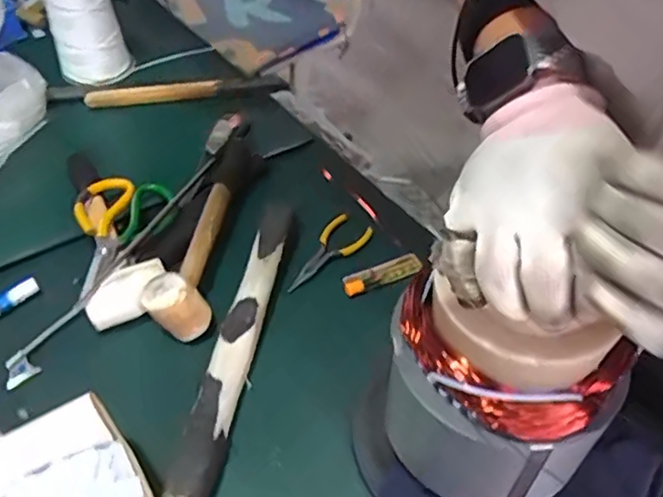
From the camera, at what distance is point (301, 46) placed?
161.4 cm

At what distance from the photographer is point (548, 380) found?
359 mm

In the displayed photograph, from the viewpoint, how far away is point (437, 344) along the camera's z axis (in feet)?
1.31

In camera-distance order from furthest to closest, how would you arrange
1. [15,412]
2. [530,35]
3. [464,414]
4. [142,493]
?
[15,412] → [142,493] → [464,414] → [530,35]

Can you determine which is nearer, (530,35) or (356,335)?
(530,35)

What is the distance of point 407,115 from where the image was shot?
2.02 meters

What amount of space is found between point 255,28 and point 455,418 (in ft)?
4.63

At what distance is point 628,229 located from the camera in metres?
0.26

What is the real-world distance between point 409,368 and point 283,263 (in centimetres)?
25.2

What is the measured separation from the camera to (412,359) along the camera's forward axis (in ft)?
1.34

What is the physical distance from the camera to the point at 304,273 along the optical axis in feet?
2.08

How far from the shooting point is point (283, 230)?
0.65 metres

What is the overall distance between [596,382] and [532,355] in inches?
2.25

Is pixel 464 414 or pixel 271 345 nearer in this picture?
pixel 464 414

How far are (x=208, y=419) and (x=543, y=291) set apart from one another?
1.026 ft

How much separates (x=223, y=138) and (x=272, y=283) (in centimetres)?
26.1

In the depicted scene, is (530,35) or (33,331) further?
(33,331)

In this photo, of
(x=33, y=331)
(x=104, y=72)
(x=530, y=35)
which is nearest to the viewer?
(x=530, y=35)

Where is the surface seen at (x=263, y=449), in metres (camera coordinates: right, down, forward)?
(-0.055, 0.163, 0.497)

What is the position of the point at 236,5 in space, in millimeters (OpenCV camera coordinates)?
(-257, -654, 1647)

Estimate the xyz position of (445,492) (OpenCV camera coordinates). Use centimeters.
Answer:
(8.8, 18.7, 47.0)

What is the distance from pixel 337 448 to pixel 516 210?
0.28m

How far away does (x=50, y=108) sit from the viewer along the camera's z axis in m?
0.83
